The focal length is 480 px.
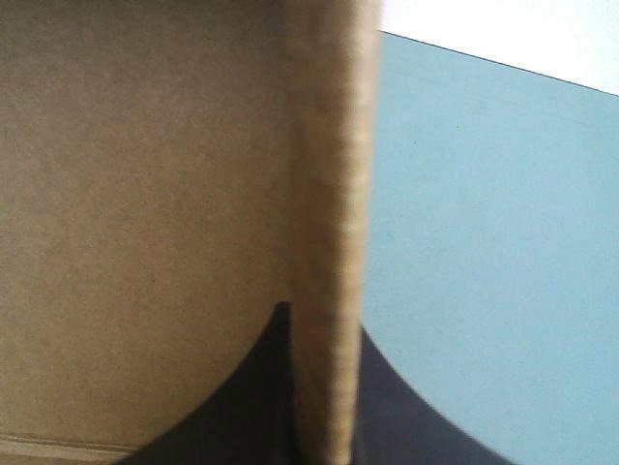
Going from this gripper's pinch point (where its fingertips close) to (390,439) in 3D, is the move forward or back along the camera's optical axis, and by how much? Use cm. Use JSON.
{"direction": "back", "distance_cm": 5.7}

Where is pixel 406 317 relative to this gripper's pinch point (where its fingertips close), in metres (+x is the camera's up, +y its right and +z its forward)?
(-0.068, 0.091, 0.327)

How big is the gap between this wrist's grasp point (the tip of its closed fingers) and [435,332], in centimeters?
35.3

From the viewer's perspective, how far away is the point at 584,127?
54.2 cm

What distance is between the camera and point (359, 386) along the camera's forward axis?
81mm

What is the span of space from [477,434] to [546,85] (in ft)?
1.28

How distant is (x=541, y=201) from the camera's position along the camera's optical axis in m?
0.50

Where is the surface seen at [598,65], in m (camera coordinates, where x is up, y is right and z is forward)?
(0.172, 0.345, 0.574)

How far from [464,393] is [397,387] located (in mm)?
388

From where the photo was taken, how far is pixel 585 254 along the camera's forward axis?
0.48 m

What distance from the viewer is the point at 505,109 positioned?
54.6 centimetres

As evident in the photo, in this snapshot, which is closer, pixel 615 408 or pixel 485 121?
pixel 615 408

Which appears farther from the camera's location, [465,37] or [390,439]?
[465,37]

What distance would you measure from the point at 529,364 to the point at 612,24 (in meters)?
0.44

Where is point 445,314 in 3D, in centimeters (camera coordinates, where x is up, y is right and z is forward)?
(-9.8, 12.9, 45.2)

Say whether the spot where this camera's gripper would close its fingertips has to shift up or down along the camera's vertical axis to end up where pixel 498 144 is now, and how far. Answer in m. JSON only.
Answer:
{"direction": "up", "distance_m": 0.104}

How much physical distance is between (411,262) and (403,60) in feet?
0.81

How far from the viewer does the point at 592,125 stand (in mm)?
543

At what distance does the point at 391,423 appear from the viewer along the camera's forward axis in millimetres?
70

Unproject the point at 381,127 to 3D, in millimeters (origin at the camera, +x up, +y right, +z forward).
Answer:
(91, 81, 528)

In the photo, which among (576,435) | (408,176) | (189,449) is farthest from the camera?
(408,176)

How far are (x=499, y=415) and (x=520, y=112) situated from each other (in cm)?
32.3

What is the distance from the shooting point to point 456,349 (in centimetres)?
44.0

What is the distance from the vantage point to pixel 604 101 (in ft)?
1.83

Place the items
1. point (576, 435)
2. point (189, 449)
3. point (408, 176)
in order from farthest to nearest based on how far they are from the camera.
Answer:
1. point (408, 176)
2. point (576, 435)
3. point (189, 449)
